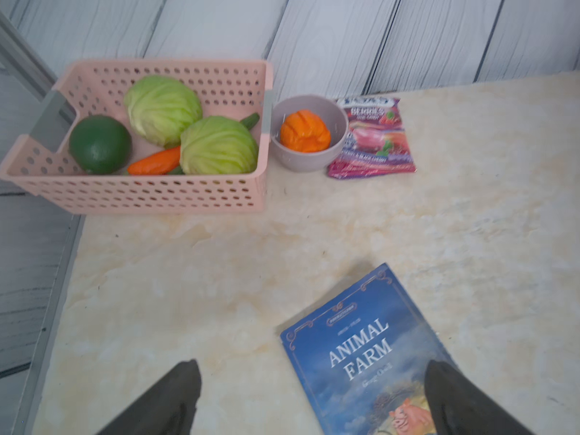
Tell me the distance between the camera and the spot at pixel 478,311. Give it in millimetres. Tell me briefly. That's 267 mm.
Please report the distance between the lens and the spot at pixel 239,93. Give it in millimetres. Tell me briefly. 401 mm, roughly.
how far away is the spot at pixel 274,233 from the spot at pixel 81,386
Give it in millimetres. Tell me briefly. I'd say 248 mm.
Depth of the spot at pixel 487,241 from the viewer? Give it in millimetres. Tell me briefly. Approximately 306 mm.
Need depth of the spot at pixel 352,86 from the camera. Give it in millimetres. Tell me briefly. I'd estimate 443 mm.
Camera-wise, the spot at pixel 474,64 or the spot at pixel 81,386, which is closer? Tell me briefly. The spot at pixel 81,386 is closer to the camera.
